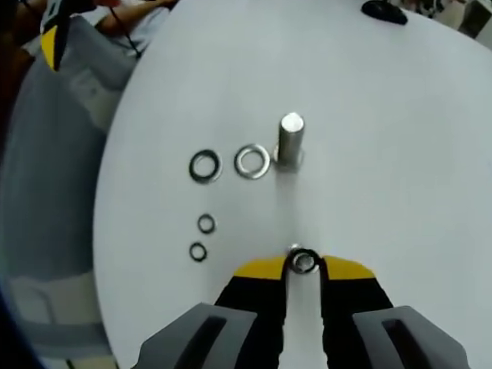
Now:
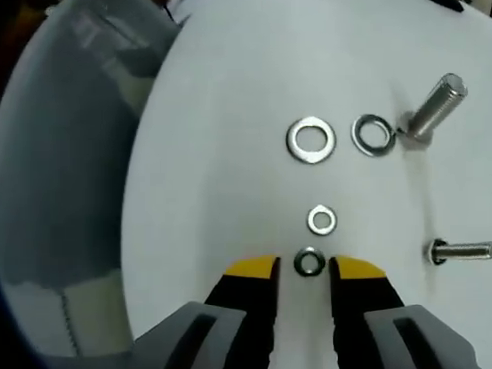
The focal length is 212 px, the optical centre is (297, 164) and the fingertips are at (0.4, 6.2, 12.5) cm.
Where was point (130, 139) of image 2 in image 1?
[97, 162]
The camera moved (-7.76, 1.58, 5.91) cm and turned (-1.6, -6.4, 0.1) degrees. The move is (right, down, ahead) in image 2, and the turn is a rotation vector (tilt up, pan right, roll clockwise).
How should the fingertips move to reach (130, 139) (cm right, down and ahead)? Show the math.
Same point in image 1: (97, 162)
Lens distortion: too large to triangulate
Depth by eye ~ 16.4 cm
Right of the camera ~ -16.8 cm
Down from the camera ~ -2.6 cm
Offset = (right, down, depth) - fingertips = (-16.8, -2.6, 16.4) - (0.4, 6.2, 12.5) = (-17.2, -8.8, 3.9) cm
Would closing now pinch that exact spot? no
